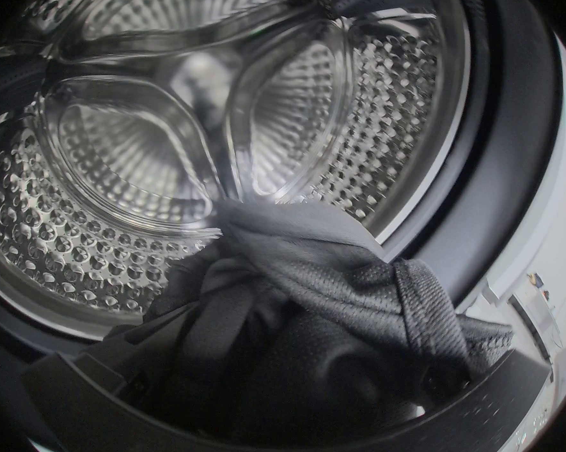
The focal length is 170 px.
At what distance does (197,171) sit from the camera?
23.4 cm

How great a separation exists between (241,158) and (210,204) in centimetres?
10.1

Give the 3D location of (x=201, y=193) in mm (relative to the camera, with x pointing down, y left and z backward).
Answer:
(-55, 139, -264)

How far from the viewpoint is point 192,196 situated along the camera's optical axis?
0.851ft

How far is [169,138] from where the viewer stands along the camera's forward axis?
18.4cm

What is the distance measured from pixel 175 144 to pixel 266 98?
14.9cm

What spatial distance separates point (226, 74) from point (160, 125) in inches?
4.30

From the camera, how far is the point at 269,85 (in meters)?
0.196

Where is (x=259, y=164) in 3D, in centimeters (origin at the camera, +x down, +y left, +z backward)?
(-10.6, 4.0, -27.3)

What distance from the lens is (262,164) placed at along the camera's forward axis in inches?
10.84

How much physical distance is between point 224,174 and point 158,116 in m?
0.130

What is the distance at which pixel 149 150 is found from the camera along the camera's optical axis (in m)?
0.182

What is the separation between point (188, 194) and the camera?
0.254 meters

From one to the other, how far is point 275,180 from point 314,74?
0.661 feet

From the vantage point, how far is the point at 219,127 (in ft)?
0.651

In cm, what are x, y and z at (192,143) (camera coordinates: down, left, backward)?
(-11.6, 12.6, -20.0)

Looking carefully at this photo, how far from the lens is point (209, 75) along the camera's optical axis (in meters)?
0.147
